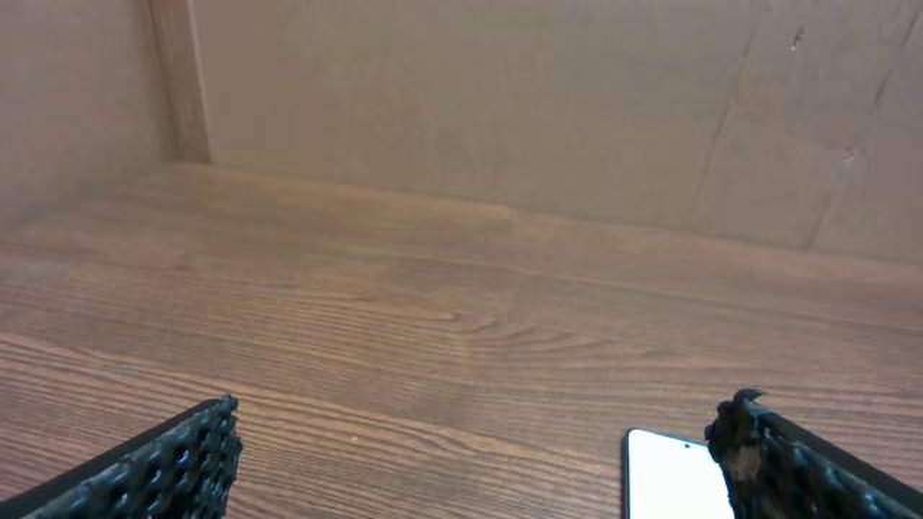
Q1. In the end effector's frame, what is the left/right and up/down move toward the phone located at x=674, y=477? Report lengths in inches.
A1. 5.0 in to the right, 6.6 in down

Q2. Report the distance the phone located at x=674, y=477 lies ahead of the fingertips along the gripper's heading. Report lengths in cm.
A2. Approx. 12.3 cm

